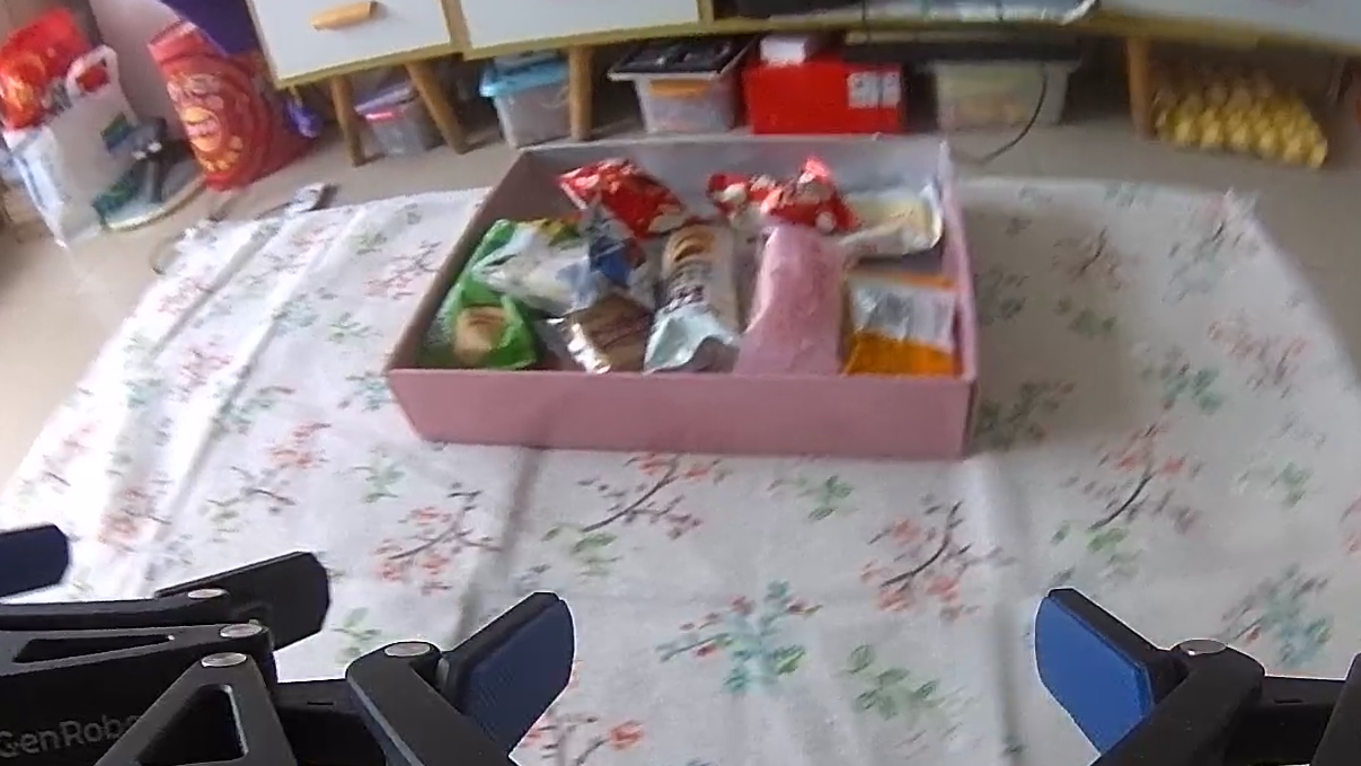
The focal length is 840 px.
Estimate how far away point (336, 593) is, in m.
0.296
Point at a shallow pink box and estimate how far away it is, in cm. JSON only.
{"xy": [681, 419], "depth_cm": 33.1}
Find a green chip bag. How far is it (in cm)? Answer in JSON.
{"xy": [484, 328], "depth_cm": 35.2}
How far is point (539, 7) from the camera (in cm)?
104.8
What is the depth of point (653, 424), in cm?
33.4
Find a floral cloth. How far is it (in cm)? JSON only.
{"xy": [805, 582], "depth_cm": 29.9}
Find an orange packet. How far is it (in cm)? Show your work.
Position in the image: (907, 328)
Endpoints: (849, 322), (956, 324)
Size in pixels = √((956 - 849)² + (324 - 322)²) = 107 px
Real size ≈ 4.6 cm
Distance from the camera = focal length × real size / size in pixels = 840 × 4.6 / 107 = 36.1 cm
